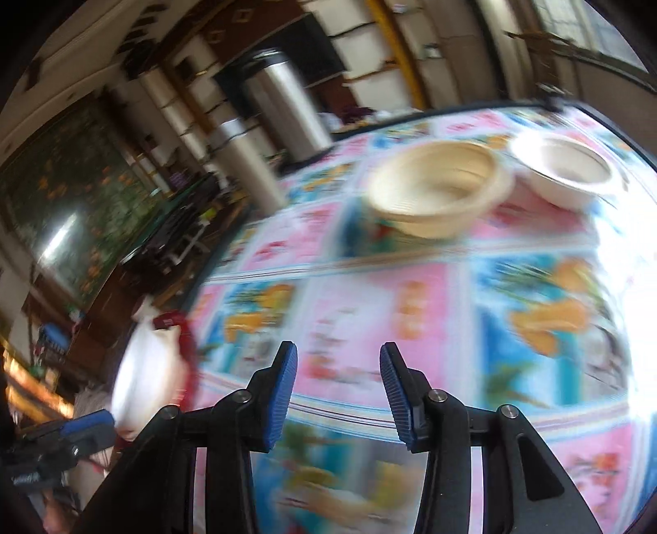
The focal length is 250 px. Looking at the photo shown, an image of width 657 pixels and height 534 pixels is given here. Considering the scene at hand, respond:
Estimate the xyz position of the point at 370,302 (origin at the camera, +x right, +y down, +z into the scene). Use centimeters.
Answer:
(3.0, 1.7, 21.1)

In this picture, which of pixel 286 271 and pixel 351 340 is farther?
pixel 286 271

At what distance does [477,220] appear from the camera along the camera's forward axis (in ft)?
0.69

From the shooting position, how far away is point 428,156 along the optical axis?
0.822ft

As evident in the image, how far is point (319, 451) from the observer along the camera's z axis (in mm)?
146

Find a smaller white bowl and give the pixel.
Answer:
(569, 169)

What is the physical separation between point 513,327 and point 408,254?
116 mm

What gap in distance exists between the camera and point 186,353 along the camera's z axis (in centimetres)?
21.4

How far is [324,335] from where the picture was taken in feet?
0.69

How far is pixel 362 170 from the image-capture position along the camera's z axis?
1.270 ft

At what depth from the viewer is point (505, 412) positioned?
0.06 metres

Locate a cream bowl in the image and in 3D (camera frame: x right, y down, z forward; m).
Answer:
[437,187], at (0.120, -0.111, 0.263)

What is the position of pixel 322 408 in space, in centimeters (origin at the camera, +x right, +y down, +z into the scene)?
(-0.9, 9.2, 16.8)

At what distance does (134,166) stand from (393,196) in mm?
3513

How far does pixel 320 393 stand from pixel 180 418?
125 mm

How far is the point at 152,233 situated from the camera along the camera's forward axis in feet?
4.23

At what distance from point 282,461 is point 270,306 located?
16.2 cm

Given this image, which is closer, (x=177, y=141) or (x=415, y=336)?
(x=415, y=336)
